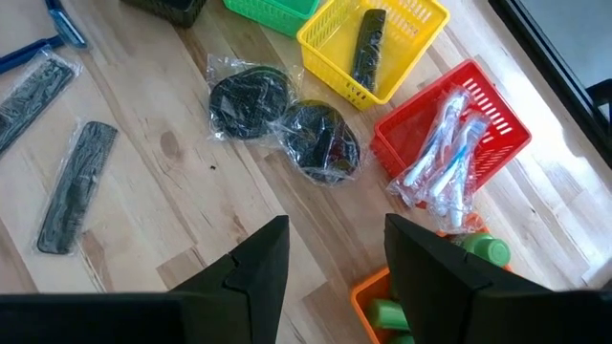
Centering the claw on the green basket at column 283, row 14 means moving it 1.6in left and 3.8in up.
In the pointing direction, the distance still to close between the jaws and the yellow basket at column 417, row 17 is 12.6in.
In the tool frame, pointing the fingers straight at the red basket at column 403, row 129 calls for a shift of 3.8in right and 1.0in down.
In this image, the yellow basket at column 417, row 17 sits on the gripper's right.
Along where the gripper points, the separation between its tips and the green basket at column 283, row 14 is 10.4in.
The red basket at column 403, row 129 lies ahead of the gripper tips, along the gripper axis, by 10.4in.
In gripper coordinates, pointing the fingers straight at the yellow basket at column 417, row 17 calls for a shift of 4.6in right and 4.0in up.
